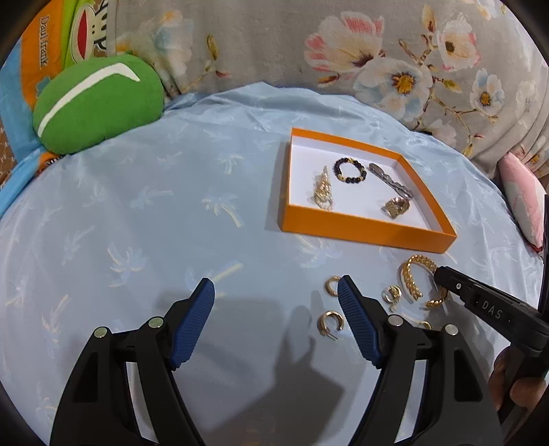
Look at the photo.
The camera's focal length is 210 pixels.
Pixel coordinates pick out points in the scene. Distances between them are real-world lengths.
Estimate the distance that separates the point at (320, 87) and the point at (296, 260). Roughly is fine. 46cm
Need depth of the point at (320, 87) from the camera. Roughly is fine. 43cm
closest to cam between the point at (260, 215) and the point at (221, 281)? The point at (221, 281)
how far away is the point at (296, 260) from the camera in this shot
Roughly is fine. 17cm
Need to know the nearer one: the point at (160, 127) or the point at (404, 305). The point at (404, 305)
depth of the point at (343, 368)
Roughly is fine. 11cm
